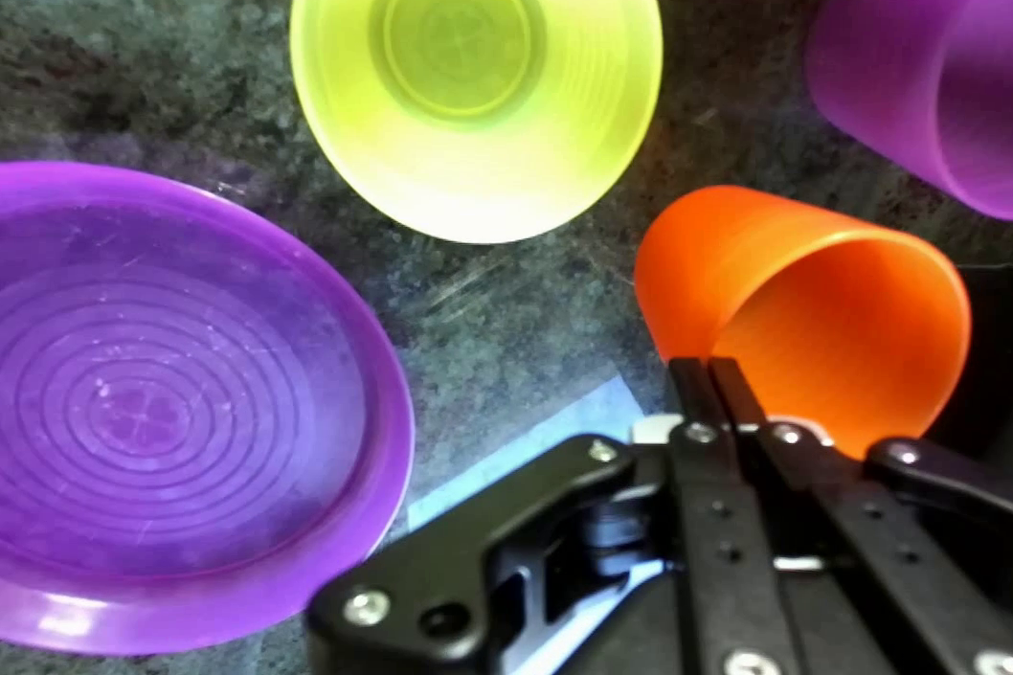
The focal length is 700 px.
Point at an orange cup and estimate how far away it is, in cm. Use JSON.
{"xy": [807, 279], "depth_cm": 22.9}
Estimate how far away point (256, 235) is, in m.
0.22
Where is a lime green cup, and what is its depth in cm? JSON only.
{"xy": [479, 87], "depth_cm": 22.5}
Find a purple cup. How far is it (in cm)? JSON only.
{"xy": [1002, 84], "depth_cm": 22.5}
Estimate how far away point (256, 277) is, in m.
0.23
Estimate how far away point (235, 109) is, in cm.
21.5
